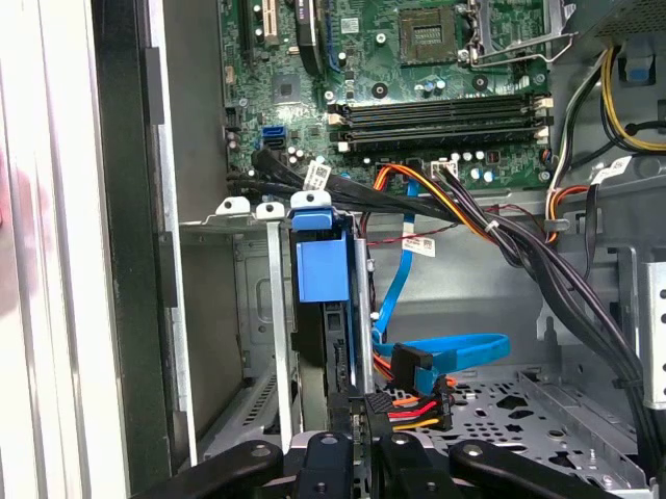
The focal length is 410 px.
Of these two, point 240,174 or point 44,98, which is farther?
point 44,98

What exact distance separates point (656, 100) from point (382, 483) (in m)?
0.357

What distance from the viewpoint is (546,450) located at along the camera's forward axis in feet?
0.715

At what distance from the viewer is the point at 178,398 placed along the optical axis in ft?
0.572

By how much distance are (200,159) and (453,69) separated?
0.653ft

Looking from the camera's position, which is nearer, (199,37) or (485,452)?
(485,452)

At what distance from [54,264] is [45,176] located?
7.7 centimetres

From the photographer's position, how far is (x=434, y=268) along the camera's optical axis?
0.333 metres

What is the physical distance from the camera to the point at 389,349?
0.782ft

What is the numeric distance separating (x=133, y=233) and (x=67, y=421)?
28.8 cm

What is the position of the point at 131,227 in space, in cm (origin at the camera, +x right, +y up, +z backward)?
(-8.1, 1.1, -16.7)

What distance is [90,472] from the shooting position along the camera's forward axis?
357mm

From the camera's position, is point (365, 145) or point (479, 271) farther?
point (479, 271)

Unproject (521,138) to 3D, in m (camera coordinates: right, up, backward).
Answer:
(0.140, 0.084, -0.300)

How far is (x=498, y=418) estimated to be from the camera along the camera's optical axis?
0.262 meters

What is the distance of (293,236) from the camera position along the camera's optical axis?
181 millimetres

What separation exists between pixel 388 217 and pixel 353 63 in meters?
0.121

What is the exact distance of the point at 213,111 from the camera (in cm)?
29.2

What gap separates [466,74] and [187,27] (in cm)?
19.9

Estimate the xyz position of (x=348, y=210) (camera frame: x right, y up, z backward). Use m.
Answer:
(0.011, 0.028, -0.264)

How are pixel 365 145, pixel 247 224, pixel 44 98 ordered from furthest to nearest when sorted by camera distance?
pixel 44 98 → pixel 365 145 → pixel 247 224

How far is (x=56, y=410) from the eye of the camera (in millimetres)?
358

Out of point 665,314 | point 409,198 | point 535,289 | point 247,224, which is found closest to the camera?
point 665,314
